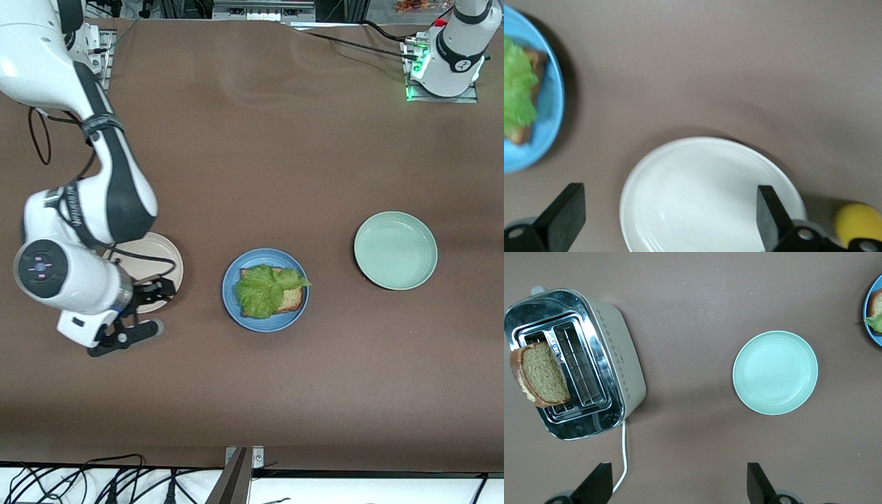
> How much should the end effector move right or left, up or down, and forward or back to get to the yellow squeeze bottle at x=867, y=230, in inches? A rough figure will do.
7 inches to the right; 3 inches down; 4 inches forward.
